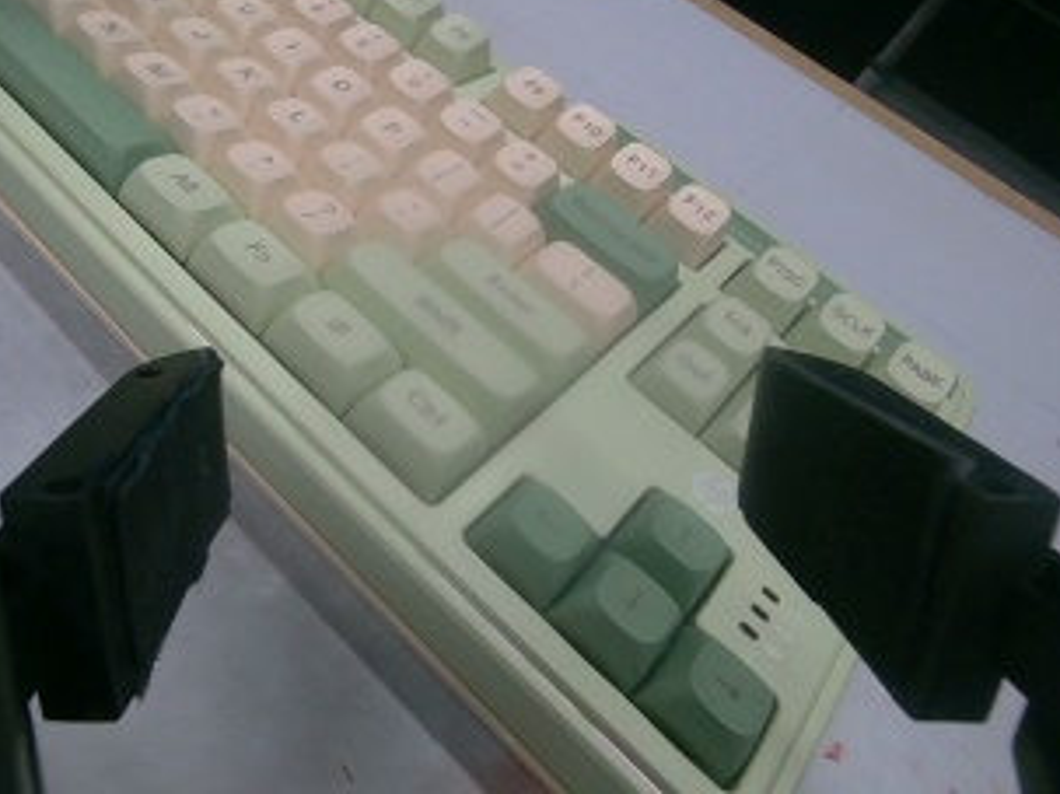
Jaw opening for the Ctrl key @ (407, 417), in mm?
Approximately 22 mm.

